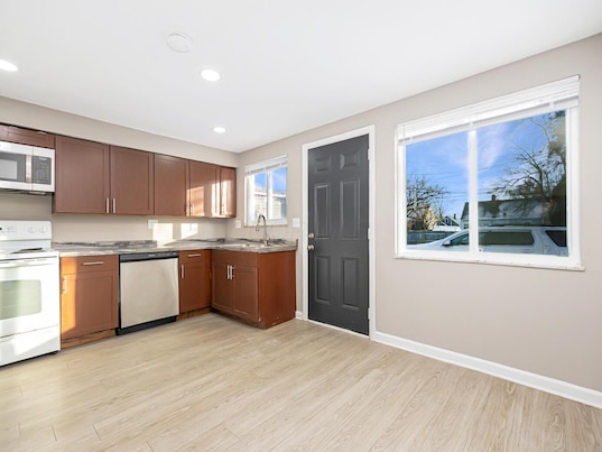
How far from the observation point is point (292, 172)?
3807 mm

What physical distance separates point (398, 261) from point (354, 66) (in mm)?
1764

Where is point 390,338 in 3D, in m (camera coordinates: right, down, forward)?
(0.88, 1.11, 2.82)

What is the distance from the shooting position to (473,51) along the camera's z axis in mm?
2067

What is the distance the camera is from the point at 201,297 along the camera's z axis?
3800 millimetres

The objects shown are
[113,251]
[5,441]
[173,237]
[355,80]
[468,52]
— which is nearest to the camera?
[5,441]

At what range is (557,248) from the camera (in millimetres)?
2059

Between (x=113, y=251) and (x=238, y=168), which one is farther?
(x=238, y=168)

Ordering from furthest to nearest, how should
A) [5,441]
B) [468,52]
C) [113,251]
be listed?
[113,251] → [468,52] → [5,441]

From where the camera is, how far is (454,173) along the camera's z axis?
2.56m

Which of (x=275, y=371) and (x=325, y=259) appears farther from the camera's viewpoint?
(x=325, y=259)

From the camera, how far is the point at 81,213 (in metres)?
3.16

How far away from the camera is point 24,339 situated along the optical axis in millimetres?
2435

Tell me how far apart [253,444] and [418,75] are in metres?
2.83

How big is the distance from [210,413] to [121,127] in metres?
3.29

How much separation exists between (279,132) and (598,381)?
11.9ft

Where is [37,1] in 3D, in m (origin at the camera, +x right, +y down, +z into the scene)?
(-1.45, -1.23, 1.59)

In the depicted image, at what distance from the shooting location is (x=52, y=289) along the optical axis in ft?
8.59

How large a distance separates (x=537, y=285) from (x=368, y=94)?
2.07 meters

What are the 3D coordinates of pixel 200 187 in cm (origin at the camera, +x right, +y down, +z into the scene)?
(-147, -55, 416)

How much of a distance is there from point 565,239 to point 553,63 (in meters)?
1.24

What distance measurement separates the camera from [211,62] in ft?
7.12

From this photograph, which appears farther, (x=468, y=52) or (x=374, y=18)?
(x=468, y=52)
